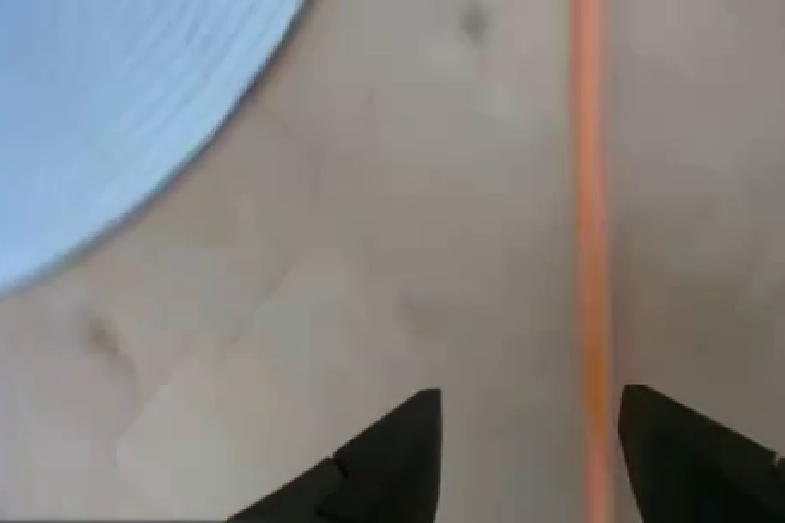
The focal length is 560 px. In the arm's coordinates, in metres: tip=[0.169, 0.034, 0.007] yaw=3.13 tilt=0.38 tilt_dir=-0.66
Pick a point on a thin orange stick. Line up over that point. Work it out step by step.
Thin orange stick: pixel (588, 258)
Where the gripper would land: (546, 385)
Error right in the image ≈ 0.008 m
Error up in the image ≈ 0.028 m
Image right, in the arm's axes = (cos(yaw), sin(yaw)) = (cos(3.13), sin(3.13)) = (-1.000, 0.012)
Image up, in the arm's axes = (-sin(yaw), cos(yaw)) = (-0.012, -1.000)
Move = error right × image right + error up × image up = 0.008 × (-1.000, 0.012) + 0.028 × (-0.012, -1.000) = (-0.008, -0.028) m
Goal = tip + move = (0.169, 0.034) + (-0.008, -0.028) = (0.161, 0.006) m
Distance to move = √((-0.008)² + (-0.028)²) = 0.029 m
Lined up already (within 0.02 m)? 0.029 ≥ 0.02, so no
